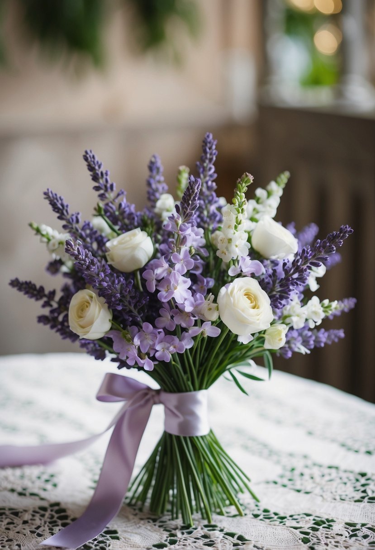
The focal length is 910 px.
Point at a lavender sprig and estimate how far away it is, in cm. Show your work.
Position in the image: (208, 186)
Endpoints: (208, 132), (209, 228)
Size in pixels = sqrt((209 - 208)^2 + (228 - 132)^2) = 96 px
Real size ≈ 8.1 cm
Depth = focal length * real size / size in pixels = 910 * 8.1 / 96 = 76.8 cm
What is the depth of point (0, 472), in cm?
88.5
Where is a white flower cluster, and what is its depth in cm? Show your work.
Position in the image: (231, 236)
Endpoints: (229, 260), (231, 204)
Size in pixels = sqrt((231 - 229)^2 + (260 - 204)^2) = 56 px
Real size ≈ 4.5 cm
Depth = focal length * real size / size in pixels = 910 * 4.5 / 56 = 73.1 cm
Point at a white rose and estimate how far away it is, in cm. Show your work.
Position in the image: (244, 307)
Endpoints: (231, 282), (258, 331)
Size in pixels = sqrt((258 - 231)^2 + (331 - 282)^2) = 56 px
Real size ≈ 4.3 cm
Depth = focal length * real size / size in pixels = 910 * 4.3 / 56 = 69.9 cm
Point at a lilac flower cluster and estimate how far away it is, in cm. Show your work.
Position in the image: (308, 340)
Endpoints: (277, 352), (343, 331)
Size in pixels = sqrt((343 - 277)^2 + (352 - 331)^2) = 69 px
Real size ≈ 6.0 cm
Depth = focal length * real size / size in pixels = 910 * 6.0 / 69 = 79.1 cm
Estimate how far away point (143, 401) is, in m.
0.806
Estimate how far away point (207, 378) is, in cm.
78.7
